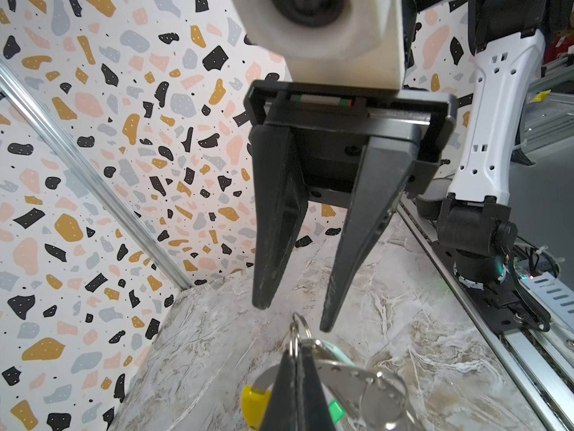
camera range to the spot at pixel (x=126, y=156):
0.666 m
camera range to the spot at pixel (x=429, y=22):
0.511 m
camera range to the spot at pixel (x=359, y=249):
0.098 m
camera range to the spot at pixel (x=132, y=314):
0.658 m
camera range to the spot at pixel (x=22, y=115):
0.597 m
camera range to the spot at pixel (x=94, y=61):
0.573 m
